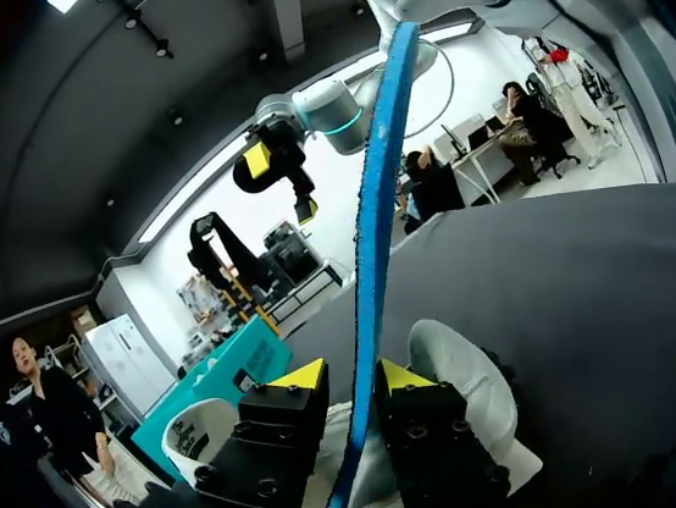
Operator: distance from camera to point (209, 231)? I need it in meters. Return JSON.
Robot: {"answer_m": 2.26}
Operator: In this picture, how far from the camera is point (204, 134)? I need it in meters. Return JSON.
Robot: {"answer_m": 2.60}
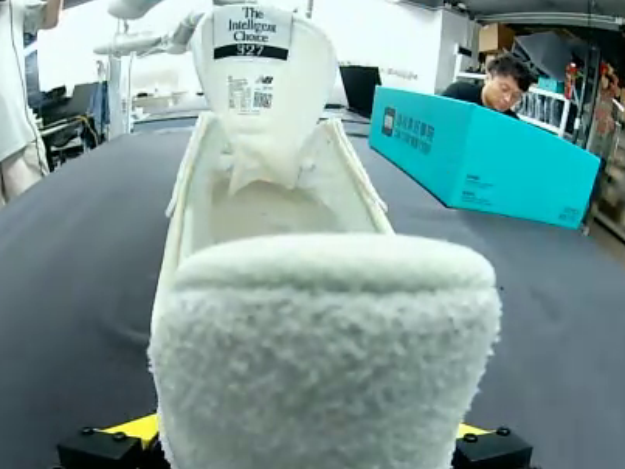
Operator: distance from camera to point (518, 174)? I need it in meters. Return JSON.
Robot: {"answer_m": 0.38}
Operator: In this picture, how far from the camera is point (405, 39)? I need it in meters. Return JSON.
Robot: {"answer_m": 3.83}
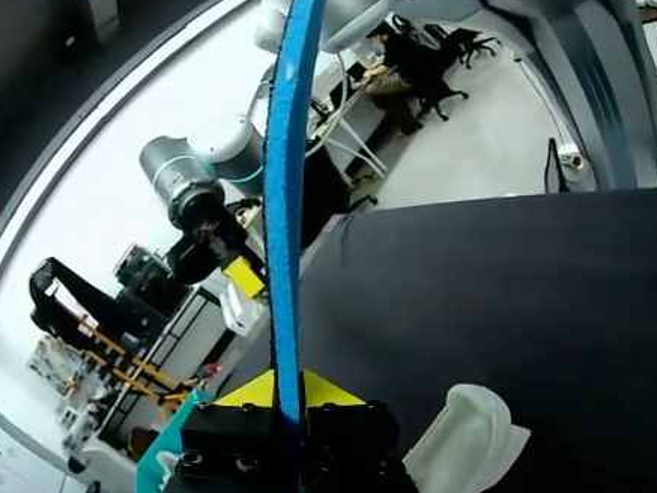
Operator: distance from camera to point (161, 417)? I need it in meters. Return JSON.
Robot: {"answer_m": 2.37}
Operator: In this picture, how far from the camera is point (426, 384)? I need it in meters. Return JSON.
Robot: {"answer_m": 0.41}
